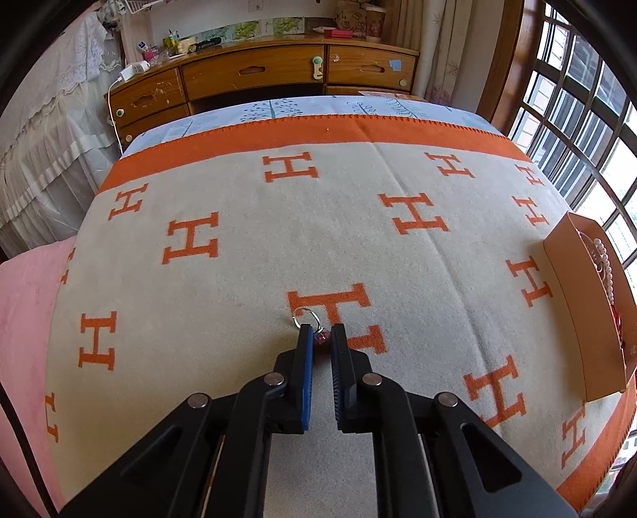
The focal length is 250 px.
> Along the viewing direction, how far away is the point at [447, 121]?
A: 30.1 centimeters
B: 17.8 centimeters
A: 30.1 centimeters
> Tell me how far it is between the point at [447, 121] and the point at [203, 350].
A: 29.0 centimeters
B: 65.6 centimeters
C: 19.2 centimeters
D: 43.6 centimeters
D: 43.6 centimeters
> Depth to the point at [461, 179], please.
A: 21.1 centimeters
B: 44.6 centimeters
A: 21.1 centimeters
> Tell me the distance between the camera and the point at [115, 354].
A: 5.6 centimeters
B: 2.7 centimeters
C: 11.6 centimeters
C: 11.6 centimeters
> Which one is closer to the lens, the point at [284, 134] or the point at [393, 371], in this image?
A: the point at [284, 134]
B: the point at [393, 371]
B: the point at [393, 371]
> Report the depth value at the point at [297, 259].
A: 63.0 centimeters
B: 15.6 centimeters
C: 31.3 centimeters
B: 15.6 centimeters
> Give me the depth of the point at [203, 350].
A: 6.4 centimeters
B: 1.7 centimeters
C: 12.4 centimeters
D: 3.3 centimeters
C: 12.4 centimeters
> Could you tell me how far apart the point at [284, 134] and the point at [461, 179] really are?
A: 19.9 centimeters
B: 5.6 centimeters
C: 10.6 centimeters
A: 19.9 centimeters
